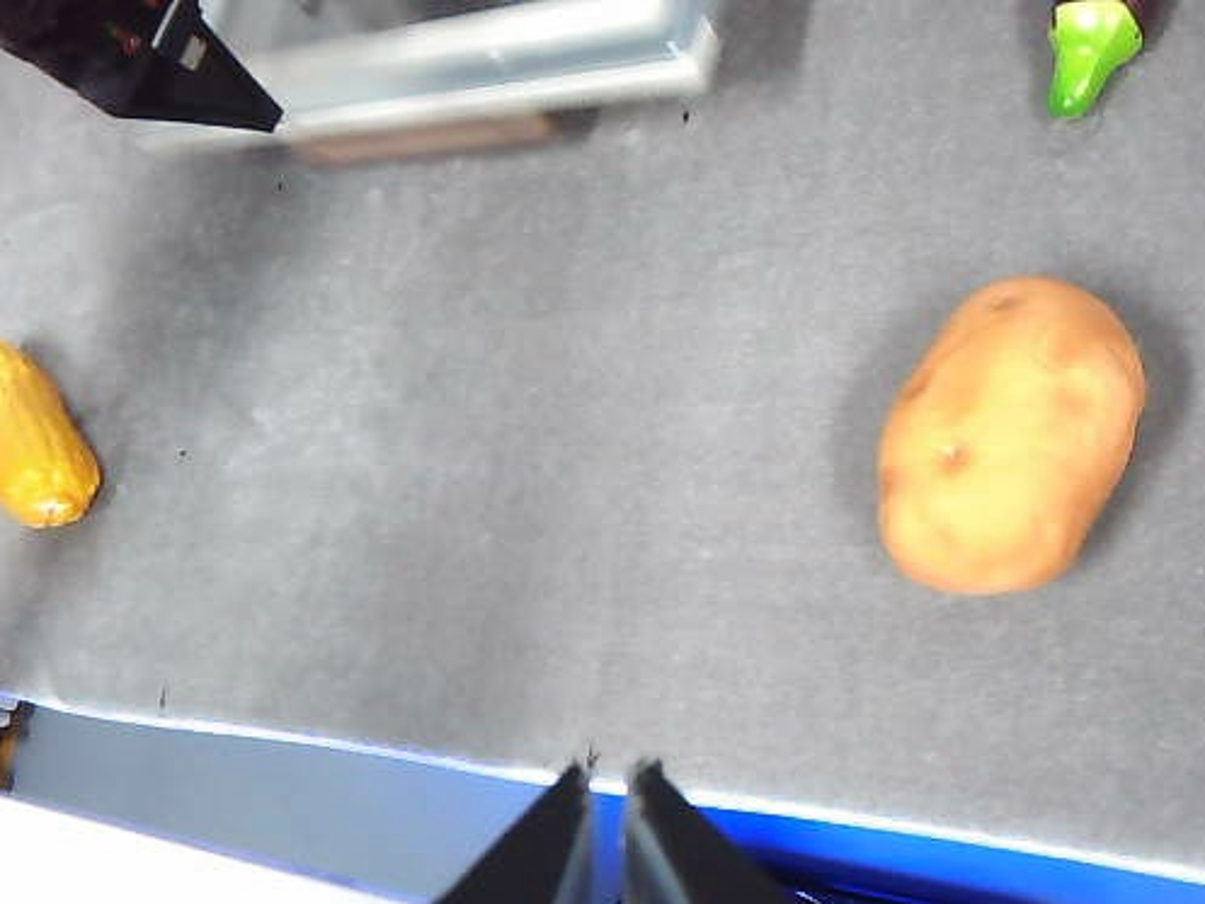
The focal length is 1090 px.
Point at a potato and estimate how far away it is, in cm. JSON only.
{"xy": [1012, 435], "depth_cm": 28.4}
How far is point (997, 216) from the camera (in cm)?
36.0
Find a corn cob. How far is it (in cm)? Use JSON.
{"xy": [27, 435], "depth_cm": 52.2}
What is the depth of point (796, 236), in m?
0.394
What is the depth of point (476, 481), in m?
0.437
